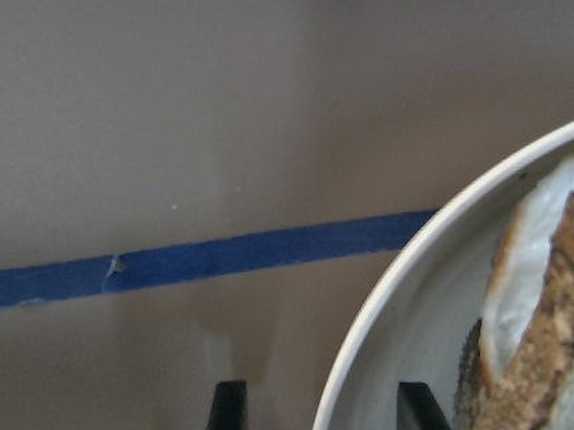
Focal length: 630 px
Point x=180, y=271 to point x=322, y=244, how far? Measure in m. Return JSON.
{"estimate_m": 0.037}

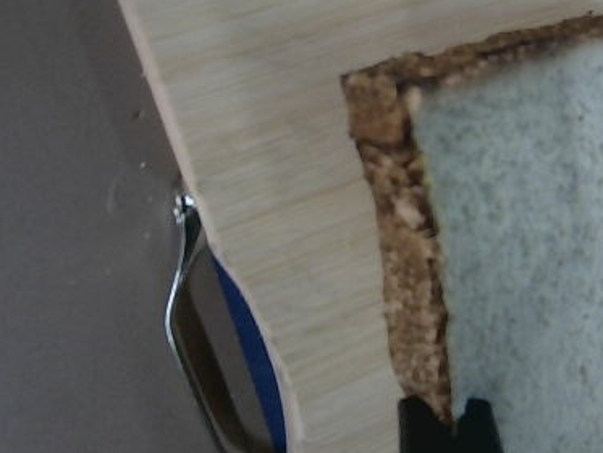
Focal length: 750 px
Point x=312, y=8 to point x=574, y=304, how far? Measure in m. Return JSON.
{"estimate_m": 0.091}

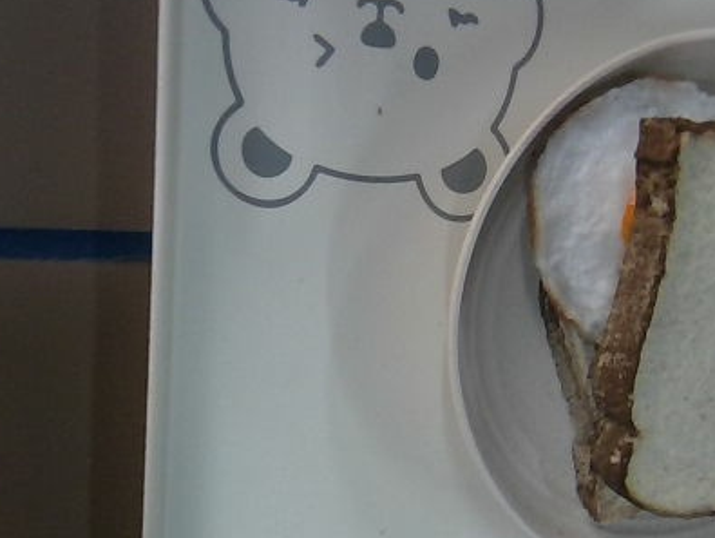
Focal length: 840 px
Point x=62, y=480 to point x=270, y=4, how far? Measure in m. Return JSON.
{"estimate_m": 0.166}

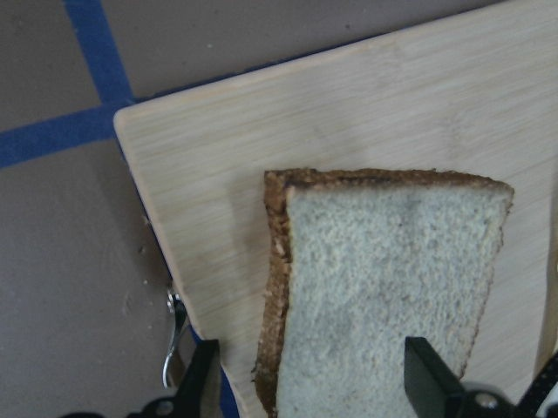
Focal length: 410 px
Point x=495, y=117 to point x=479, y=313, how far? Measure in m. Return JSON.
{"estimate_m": 0.086}

